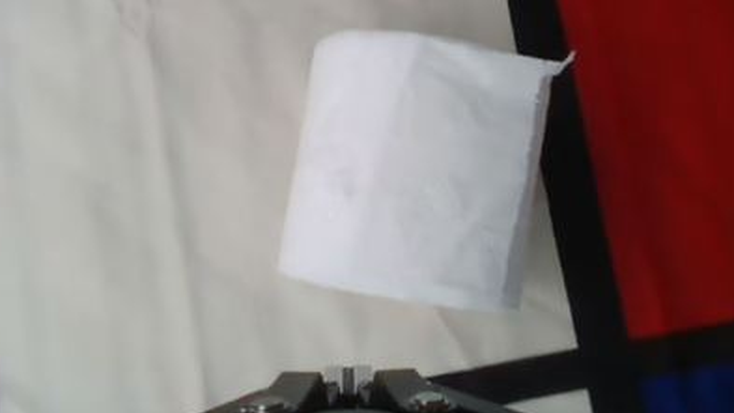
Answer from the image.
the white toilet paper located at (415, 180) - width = 10.3 cm
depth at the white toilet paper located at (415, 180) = 33.8 cm
